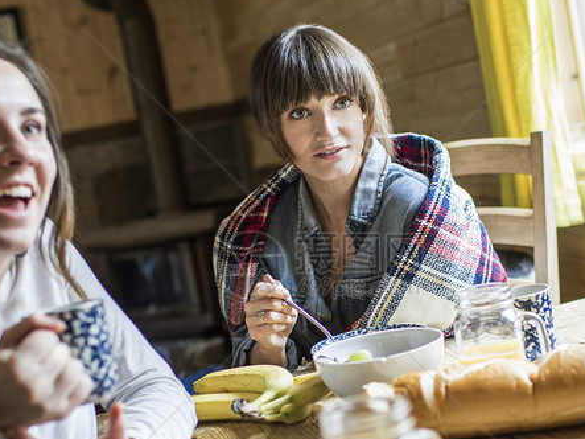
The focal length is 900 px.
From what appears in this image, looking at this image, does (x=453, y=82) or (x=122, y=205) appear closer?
(x=453, y=82)

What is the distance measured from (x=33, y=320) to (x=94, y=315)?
5cm

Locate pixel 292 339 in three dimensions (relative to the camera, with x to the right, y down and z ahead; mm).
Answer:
(0, 206, 1548)

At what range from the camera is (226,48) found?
551cm

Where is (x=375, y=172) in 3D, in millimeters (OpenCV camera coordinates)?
(151, -84, 1635)

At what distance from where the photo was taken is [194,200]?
18.0 ft

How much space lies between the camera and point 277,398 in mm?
1073

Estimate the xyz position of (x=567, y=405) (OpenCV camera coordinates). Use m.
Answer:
(0.26, 0.17, 0.82)

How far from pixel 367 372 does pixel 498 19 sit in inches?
56.6

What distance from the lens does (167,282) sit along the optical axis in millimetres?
4488

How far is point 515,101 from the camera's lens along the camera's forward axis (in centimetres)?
222

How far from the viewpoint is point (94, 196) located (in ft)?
17.5

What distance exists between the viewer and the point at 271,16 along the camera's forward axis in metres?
4.42

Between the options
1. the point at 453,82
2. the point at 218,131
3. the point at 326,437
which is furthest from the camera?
the point at 218,131

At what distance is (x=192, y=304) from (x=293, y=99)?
9.91 feet

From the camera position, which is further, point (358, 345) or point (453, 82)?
point (453, 82)

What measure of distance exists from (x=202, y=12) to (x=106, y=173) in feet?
3.75

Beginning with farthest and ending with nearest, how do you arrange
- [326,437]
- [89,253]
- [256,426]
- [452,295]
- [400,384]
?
[89,253]
[452,295]
[256,426]
[400,384]
[326,437]

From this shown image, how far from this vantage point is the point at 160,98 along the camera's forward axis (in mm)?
5012

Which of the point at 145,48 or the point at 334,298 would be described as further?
the point at 145,48

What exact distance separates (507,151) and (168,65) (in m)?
3.92

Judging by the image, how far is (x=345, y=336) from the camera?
1.14 meters

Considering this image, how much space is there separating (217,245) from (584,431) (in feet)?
3.15
